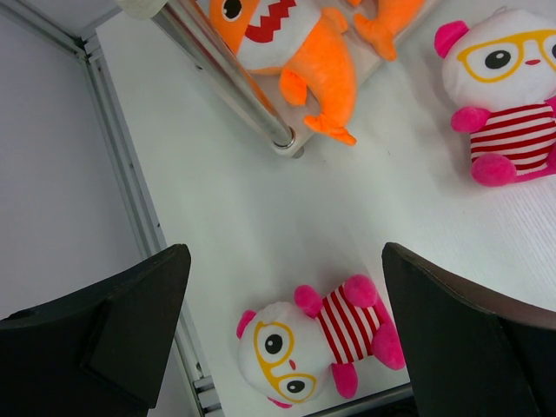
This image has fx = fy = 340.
To line up with the fabric near column 519, row 134, the gripper must shift right.
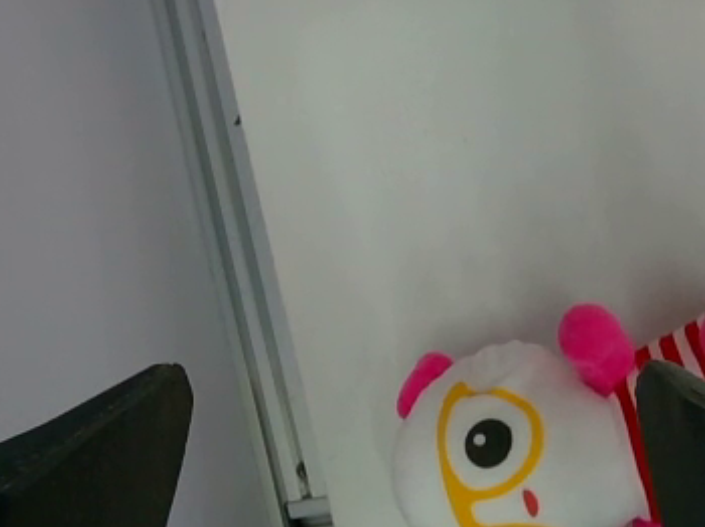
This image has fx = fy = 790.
To line up with the striped doll near column 518, row 467, the gripper must shift right.
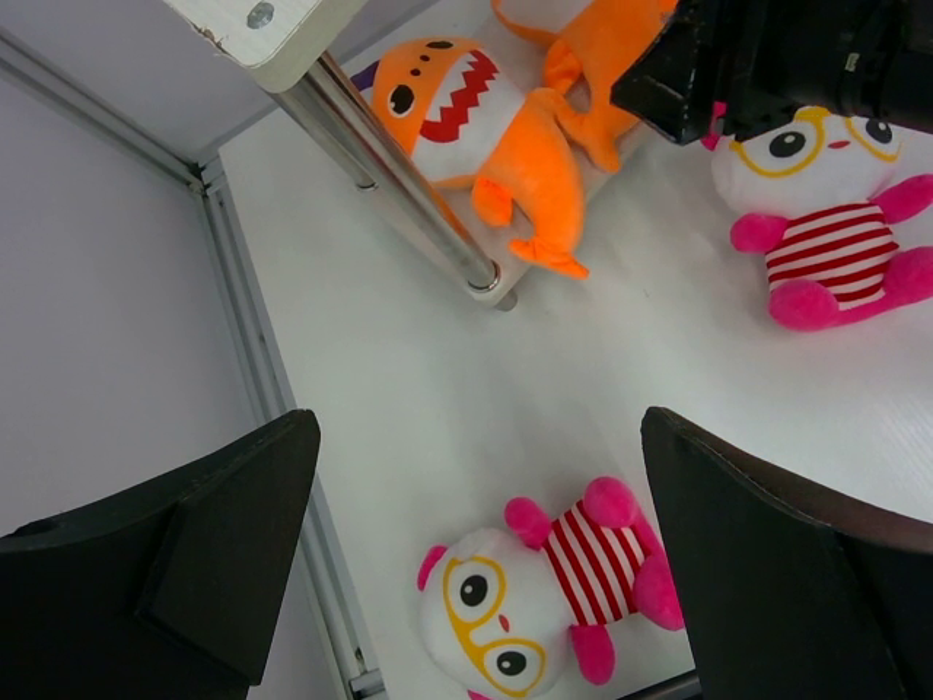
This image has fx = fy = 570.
To line up with the fabric near column 594, row 560, the gripper must shift right.
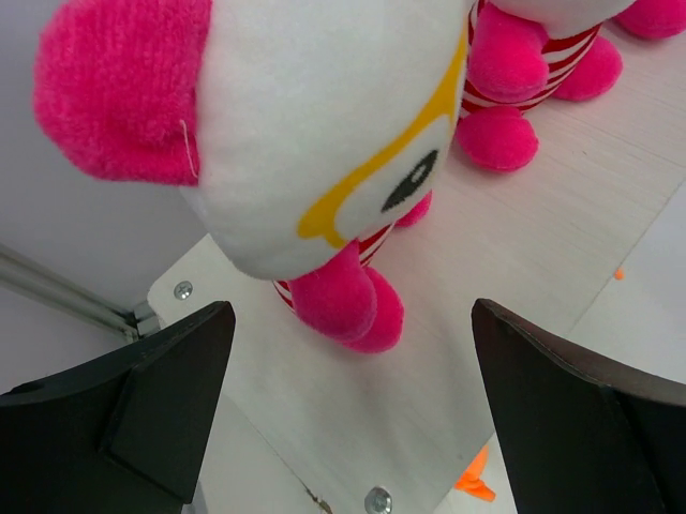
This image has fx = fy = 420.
To line up with the striped doll near column 537, row 50, the gripper must shift right.
